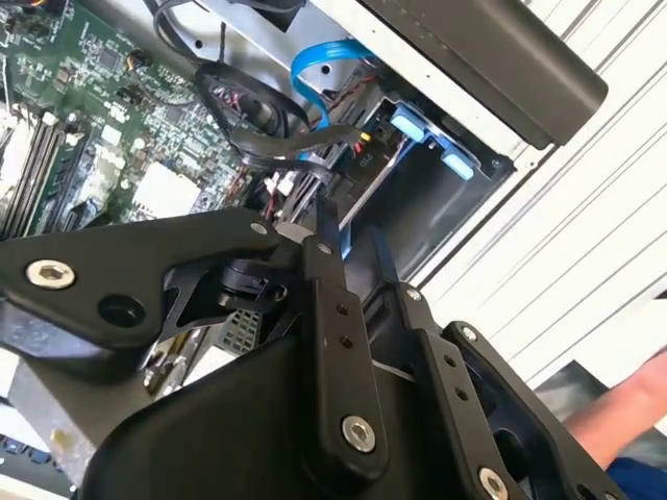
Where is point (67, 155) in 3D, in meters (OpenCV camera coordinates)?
(-0.215, -0.075, 0.331)

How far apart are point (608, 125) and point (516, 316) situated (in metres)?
0.20

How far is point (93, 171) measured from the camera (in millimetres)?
352

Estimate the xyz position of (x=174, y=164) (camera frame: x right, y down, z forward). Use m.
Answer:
(-0.132, -0.071, 0.346)

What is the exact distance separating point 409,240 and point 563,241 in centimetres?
20.9

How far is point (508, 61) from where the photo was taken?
0.540 ft

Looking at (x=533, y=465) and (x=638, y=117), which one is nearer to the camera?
(x=533, y=465)

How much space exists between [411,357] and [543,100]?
133mm

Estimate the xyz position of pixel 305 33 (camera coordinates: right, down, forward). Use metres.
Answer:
(-0.014, -0.118, 0.225)

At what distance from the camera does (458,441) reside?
7.1 centimetres

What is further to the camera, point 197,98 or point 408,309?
point 197,98

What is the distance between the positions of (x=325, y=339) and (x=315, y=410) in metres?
0.02

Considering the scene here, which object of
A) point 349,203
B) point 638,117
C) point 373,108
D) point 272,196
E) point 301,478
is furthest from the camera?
point 638,117

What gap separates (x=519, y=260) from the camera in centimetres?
39.2

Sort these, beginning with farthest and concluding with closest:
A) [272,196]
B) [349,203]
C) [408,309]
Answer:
[272,196]
[349,203]
[408,309]

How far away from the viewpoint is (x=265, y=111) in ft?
1.07

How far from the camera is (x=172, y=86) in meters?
0.32

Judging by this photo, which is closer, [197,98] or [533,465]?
[533,465]

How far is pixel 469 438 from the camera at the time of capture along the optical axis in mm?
73

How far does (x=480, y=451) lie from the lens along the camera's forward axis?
0.235ft

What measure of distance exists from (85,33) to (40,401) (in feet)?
1.09

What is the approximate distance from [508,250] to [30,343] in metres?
0.39

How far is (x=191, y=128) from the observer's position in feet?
1.09
